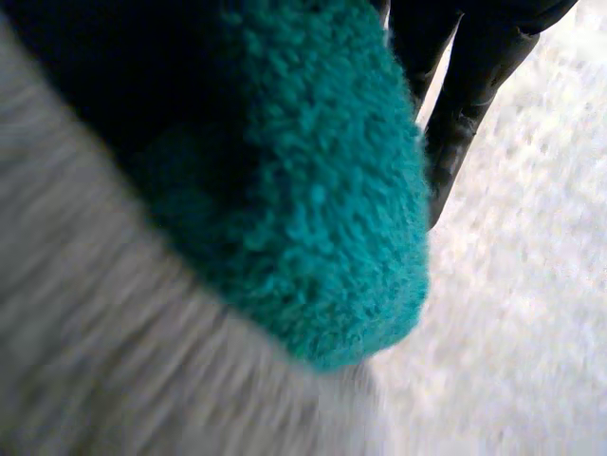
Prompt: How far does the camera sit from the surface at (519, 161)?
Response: 20.7 inches

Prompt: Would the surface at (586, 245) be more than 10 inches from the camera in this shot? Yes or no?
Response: Yes

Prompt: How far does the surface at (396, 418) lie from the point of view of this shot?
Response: 17.9 inches

